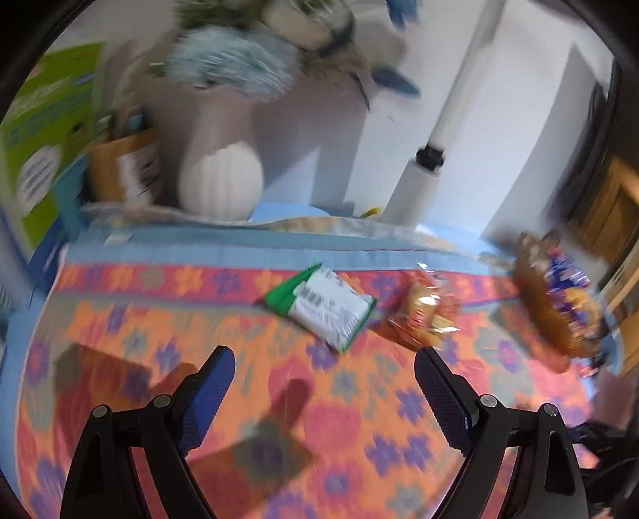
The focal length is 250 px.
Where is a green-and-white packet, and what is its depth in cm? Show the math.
Location: (324, 306)
Opposite edges: (285, 280), (362, 328)
Size in the image = √((362 - 285)² + (328 - 280)²) = 91 px
True size ≈ 7.5 cm
Distance from the camera = focal length × true size / size in the image = 250 × 7.5 / 91 = 20.6 cm
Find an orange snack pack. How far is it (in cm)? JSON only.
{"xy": [423, 315], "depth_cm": 20.1}
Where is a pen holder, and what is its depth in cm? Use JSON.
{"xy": [124, 168], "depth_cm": 17.0}
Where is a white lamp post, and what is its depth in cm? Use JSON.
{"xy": [423, 176], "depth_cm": 24.9}
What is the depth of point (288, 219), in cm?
26.5
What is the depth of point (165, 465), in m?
0.040
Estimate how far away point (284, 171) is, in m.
0.303
